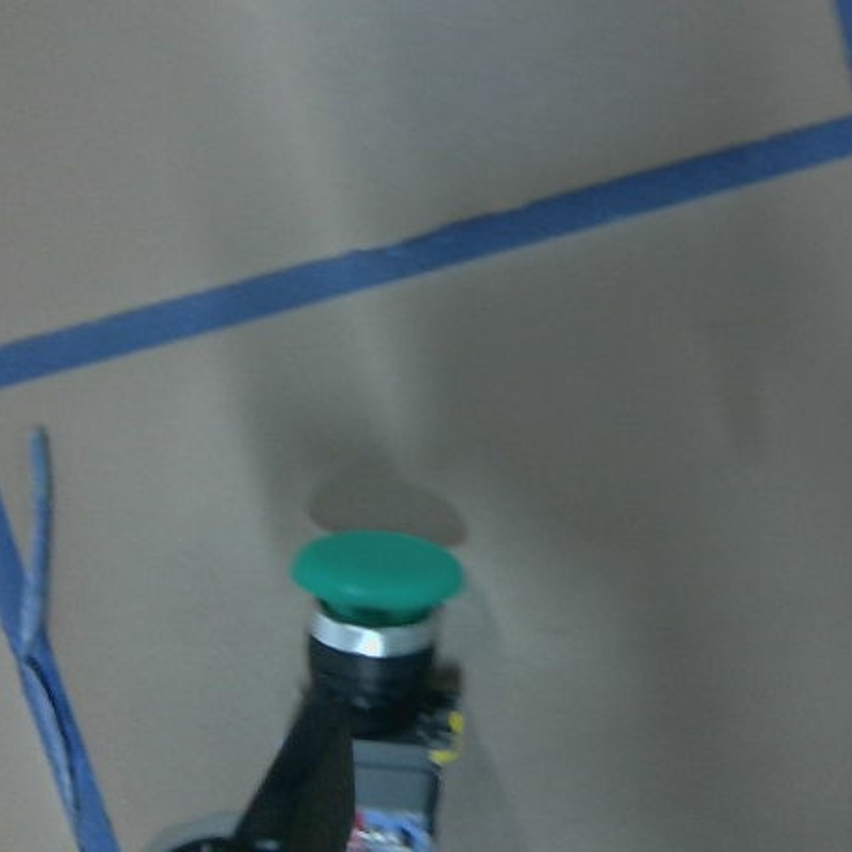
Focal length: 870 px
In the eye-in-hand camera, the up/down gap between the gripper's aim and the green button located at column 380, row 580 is 1.8cm up.
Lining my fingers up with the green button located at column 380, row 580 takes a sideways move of 4.7cm left.
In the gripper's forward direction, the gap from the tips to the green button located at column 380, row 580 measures 2.6cm.
